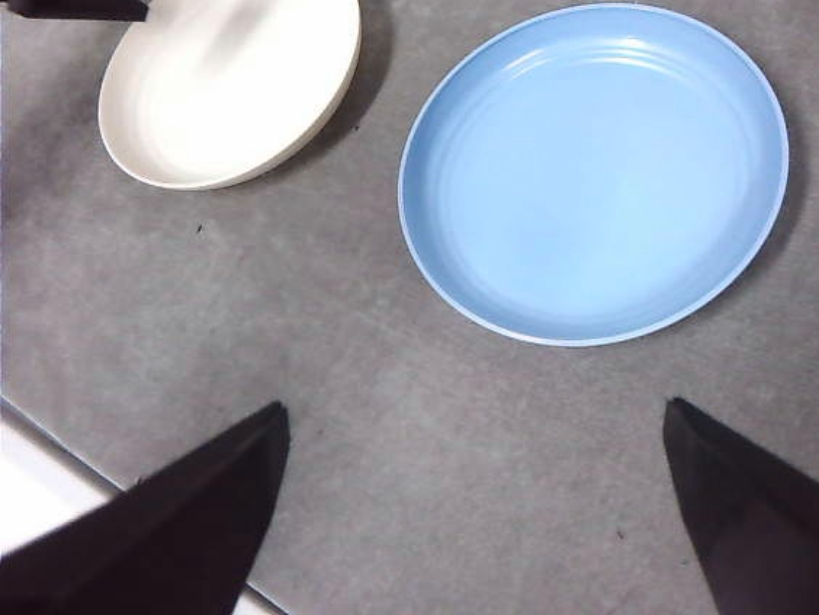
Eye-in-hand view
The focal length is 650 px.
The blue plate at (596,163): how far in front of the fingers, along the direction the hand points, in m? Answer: 0.253
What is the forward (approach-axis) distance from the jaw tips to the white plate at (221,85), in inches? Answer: 14.6
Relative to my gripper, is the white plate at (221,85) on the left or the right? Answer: left
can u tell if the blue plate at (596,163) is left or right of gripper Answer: right
